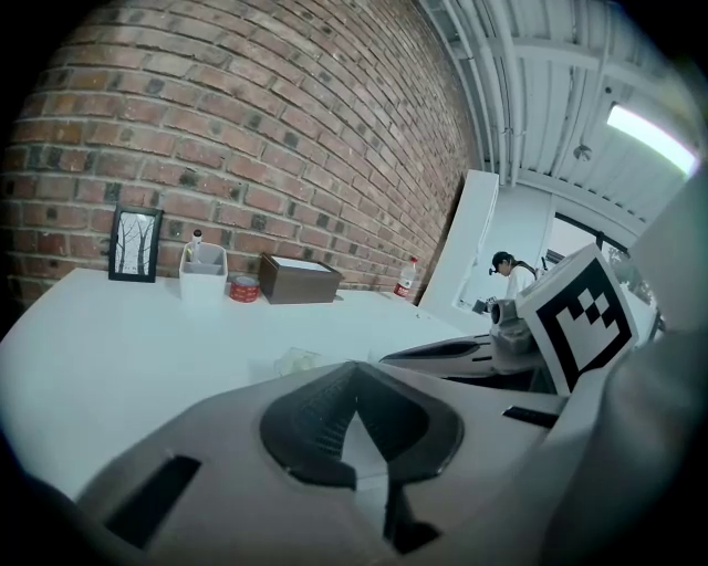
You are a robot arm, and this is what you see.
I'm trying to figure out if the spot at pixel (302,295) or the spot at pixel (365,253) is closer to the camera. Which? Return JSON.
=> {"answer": "spot at pixel (302,295)"}
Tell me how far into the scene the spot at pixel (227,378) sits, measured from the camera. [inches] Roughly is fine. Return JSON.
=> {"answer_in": 6}
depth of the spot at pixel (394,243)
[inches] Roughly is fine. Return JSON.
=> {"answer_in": 34}
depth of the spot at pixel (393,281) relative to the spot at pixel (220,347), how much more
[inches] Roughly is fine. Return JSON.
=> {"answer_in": 32}
